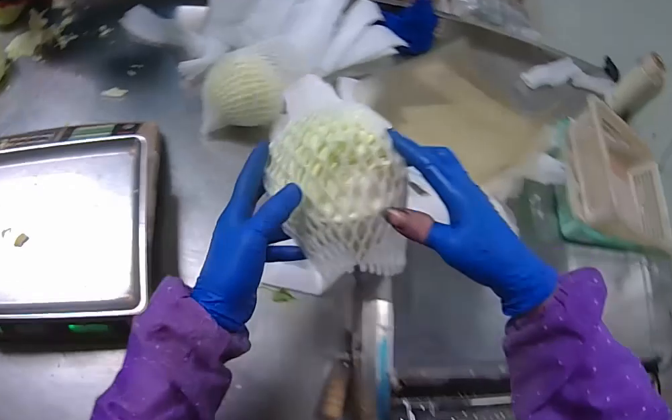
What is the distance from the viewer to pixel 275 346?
1.793 feet

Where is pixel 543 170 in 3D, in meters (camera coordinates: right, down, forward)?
(0.369, -0.073, 0.666)

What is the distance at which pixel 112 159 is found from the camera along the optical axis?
0.499m

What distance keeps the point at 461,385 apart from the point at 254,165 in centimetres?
31.5

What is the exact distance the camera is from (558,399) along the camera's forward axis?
0.274 m

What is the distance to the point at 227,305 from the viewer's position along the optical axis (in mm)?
291

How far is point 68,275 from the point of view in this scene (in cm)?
41.9

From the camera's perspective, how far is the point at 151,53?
2.273 feet

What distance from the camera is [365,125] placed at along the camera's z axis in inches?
13.14

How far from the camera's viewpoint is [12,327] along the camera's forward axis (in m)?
0.398

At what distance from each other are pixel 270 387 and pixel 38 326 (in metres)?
0.323

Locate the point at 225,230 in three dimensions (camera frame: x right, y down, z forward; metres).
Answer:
(-0.086, 0.016, 0.315)

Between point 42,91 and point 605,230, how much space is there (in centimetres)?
106.3

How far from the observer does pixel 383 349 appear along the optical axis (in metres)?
0.418

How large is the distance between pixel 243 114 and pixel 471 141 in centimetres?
38.5

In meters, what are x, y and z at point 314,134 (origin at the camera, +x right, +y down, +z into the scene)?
(-0.017, -0.061, 0.329)

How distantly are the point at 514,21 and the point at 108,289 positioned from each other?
4.774 feet
